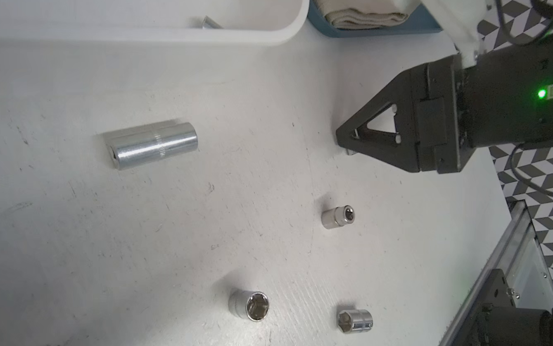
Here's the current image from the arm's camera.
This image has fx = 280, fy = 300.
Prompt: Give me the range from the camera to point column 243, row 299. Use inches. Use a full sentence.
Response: The distance from the camera to point column 243, row 299 is 6 inches.

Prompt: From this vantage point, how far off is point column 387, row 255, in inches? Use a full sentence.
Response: The camera is separated from point column 387, row 255 by 11 inches.

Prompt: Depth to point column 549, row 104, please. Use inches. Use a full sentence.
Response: The distance from the camera to point column 549, row 104 is 7 inches.

